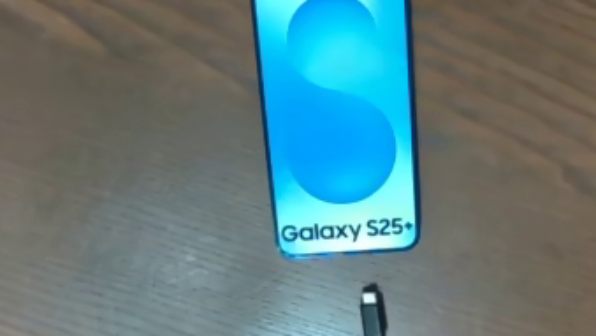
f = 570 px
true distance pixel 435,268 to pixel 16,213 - 222 millimetres
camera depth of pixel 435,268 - 299 millimetres
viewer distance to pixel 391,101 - 278 millimetres
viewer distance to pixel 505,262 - 295 millimetres
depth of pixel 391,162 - 283 millimetres
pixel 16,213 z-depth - 313 millimetres
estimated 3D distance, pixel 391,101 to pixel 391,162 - 30 millimetres
